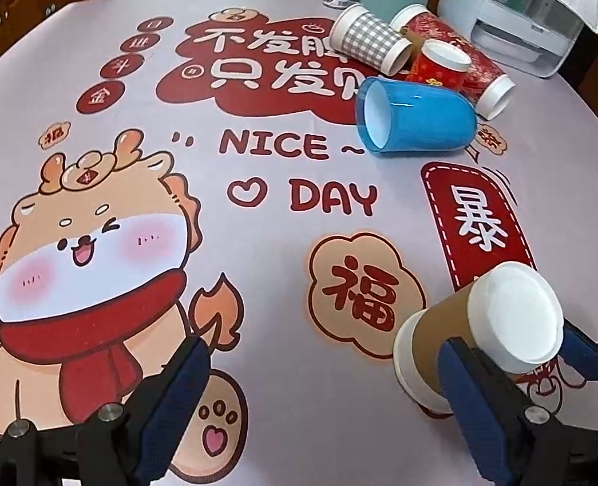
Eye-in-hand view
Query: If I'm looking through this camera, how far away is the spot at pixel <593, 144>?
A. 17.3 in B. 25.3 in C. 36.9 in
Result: A.
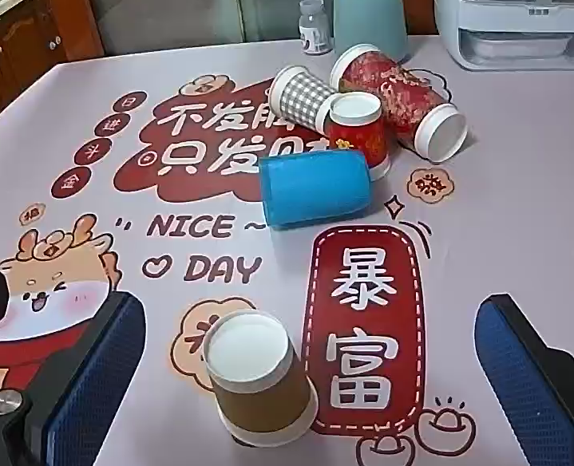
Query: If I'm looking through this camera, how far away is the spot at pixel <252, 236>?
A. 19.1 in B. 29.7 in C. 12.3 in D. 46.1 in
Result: A.
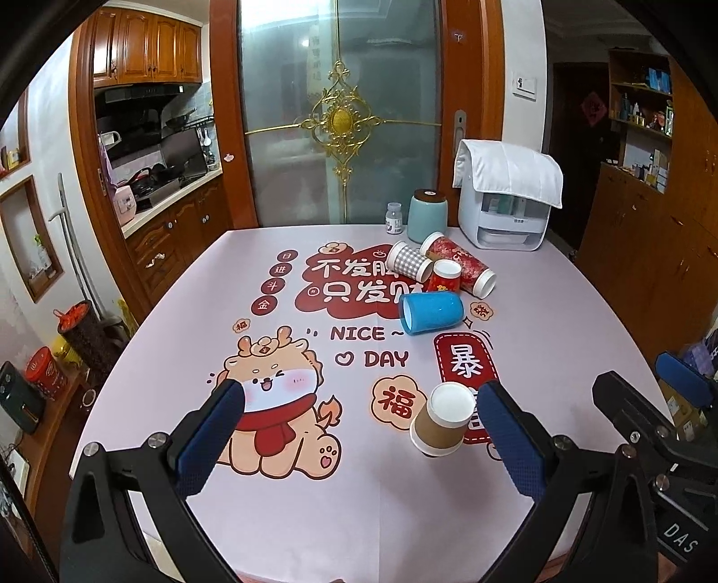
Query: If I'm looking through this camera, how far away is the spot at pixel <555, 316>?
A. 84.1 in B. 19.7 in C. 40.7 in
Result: B.
